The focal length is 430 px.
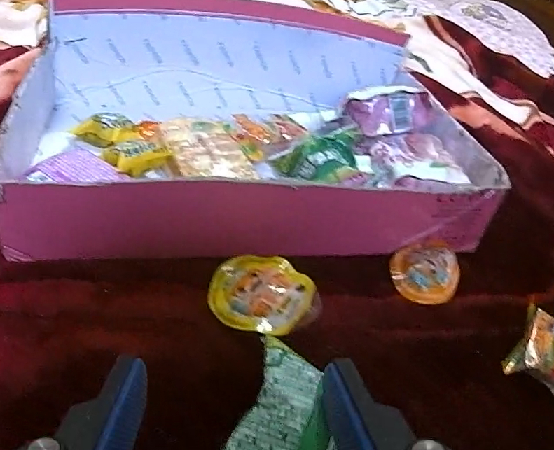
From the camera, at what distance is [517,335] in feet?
0.686

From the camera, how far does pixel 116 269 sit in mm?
176

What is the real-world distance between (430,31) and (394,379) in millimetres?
796

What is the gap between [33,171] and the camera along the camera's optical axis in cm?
19.4

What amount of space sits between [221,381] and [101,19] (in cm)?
24.4

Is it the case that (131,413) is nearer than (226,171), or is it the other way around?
(131,413)

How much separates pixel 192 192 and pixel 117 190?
0.098ft

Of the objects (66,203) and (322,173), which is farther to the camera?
(322,173)

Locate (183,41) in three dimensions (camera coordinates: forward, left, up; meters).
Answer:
(0.282, 0.063, 0.132)

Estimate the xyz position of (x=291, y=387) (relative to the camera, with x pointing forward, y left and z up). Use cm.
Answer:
(12.9, -0.5, -5.1)

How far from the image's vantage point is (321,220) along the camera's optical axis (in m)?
0.200

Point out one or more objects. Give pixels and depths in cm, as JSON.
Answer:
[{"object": "orange jelly cup", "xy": [425, 273], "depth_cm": 21.3}, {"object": "pink box", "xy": [250, 223], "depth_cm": 18.9}, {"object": "yellow jelly cup", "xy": [260, 294], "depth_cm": 16.8}, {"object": "orange-yellow packet", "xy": [548, 360], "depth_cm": 18.4}]

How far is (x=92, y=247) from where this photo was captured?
0.176 metres

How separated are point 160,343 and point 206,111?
0.216 metres

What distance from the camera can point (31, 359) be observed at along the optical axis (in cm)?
13.0

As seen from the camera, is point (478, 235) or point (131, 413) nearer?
point (131, 413)

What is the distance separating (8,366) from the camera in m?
0.126

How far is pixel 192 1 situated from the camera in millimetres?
263
